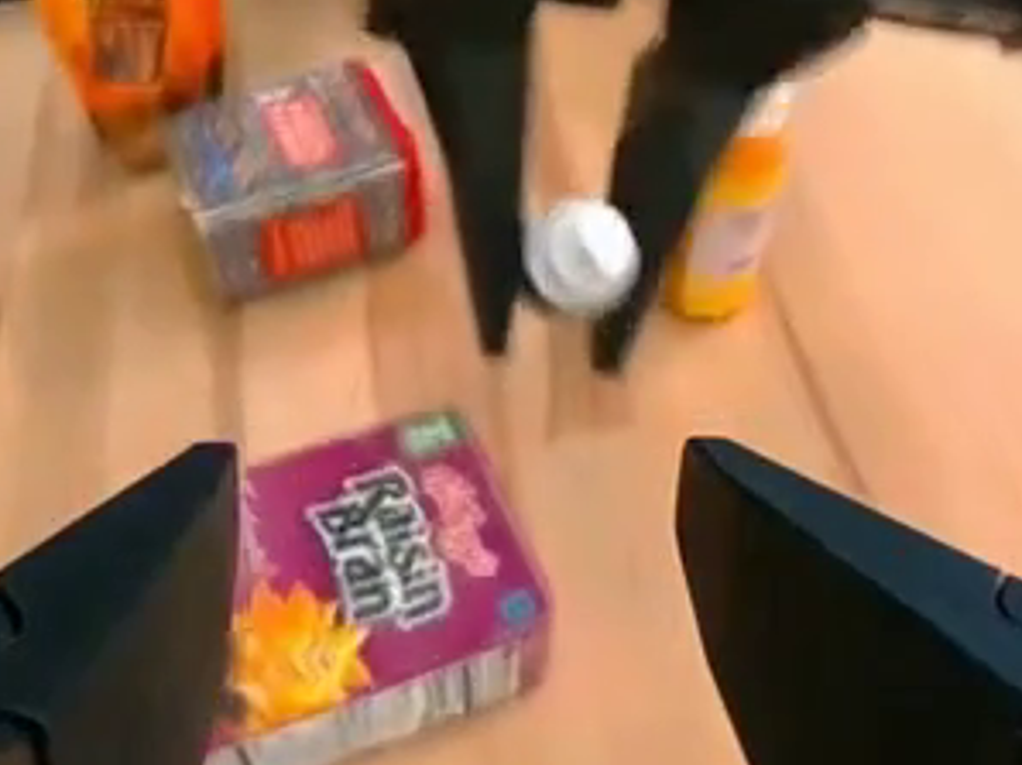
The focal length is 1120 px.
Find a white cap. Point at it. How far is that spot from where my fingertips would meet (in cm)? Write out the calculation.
Where the fingertips would meet: at (488, 500), depth ≈ 10.9 cm
White cap: at (577, 252), depth ≈ 18.5 cm
Forward = object depth - fingertip depth = 18.5 - 10.9 = 7.6 cm
Right of the fingertips ≈ 2.2 cm
Down from the fingertips ≈ -2.8 cm
Total distance = √(forward² + right² + down²) = √(7.6² + 2.2² + (-2.8)²) = 8.4 cm
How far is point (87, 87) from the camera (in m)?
0.440
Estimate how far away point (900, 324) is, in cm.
37.8
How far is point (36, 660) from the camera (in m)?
0.064
